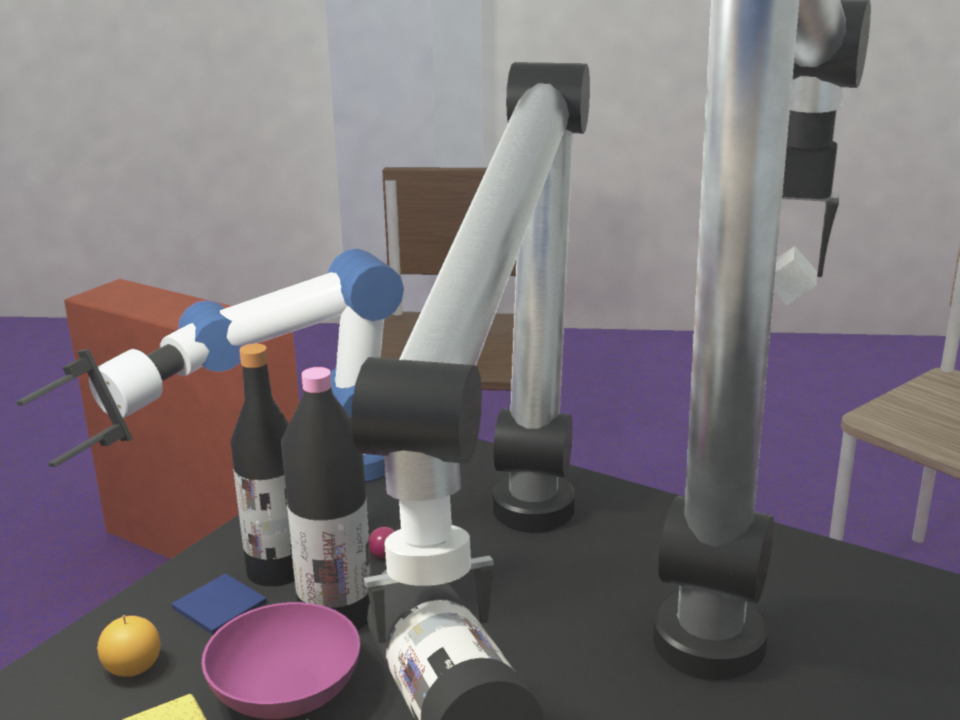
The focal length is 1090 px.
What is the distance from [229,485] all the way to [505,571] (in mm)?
1233

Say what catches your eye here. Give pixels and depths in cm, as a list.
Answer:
- bowl (281, 659): 120.5 cm
- tile (218, 603): 129.7 cm

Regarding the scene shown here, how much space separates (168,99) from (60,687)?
116.83 inches

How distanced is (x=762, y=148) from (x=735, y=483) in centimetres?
34.2

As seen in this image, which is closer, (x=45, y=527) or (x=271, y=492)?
(x=271, y=492)

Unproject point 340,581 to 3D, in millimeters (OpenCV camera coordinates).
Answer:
(-156, 247, 1221)

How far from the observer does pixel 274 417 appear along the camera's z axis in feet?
4.172

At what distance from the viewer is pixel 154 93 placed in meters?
3.787

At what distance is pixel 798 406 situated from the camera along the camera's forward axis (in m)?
3.379

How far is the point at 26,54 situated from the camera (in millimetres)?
3775

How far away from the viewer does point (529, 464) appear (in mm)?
1411

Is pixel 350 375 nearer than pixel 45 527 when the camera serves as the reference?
Yes

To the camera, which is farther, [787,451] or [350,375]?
[787,451]

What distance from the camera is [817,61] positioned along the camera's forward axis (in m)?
1.186

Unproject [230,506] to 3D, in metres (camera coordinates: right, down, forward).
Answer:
(-0.563, 0.331, 2.467)

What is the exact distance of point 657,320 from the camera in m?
3.948

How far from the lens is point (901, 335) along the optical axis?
152.66 inches

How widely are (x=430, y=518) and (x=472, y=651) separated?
0.118 m
